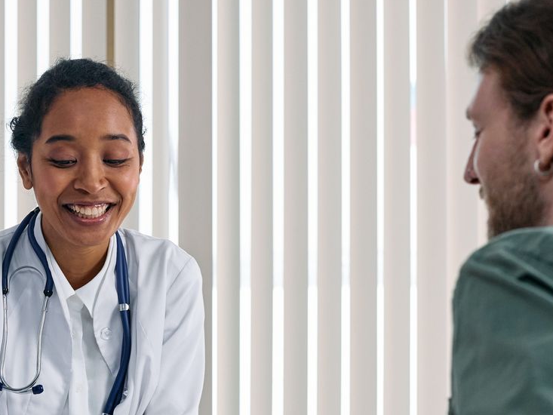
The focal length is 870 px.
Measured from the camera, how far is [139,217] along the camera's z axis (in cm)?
279

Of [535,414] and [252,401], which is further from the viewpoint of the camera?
[252,401]

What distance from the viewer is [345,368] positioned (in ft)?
9.39

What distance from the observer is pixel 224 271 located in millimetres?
2797

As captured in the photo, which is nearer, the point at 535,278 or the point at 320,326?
the point at 535,278

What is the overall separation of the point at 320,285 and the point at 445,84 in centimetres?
77

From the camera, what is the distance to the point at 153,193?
278 cm

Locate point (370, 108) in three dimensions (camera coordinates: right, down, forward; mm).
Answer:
(298, -319, 2834)

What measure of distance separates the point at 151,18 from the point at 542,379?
2.32 meters

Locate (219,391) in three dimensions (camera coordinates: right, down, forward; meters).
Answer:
(-0.18, 0.59, 2.80)

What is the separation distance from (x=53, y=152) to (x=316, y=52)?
1.32 meters

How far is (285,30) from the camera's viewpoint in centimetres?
280

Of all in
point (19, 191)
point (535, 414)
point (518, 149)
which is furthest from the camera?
point (19, 191)

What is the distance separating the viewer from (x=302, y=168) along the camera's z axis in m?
2.81

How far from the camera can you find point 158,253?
1859mm

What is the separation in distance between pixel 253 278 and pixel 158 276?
1018 millimetres

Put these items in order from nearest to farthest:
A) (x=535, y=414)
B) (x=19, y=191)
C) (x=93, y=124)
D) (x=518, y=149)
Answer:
(x=535, y=414) < (x=518, y=149) < (x=93, y=124) < (x=19, y=191)

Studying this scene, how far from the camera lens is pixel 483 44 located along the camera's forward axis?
990mm

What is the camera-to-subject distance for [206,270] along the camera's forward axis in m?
2.80

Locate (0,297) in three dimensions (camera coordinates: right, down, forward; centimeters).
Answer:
(-54, 18, 168)

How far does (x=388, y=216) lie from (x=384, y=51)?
0.53m

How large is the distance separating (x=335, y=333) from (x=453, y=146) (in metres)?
0.72

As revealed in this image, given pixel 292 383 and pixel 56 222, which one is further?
pixel 292 383
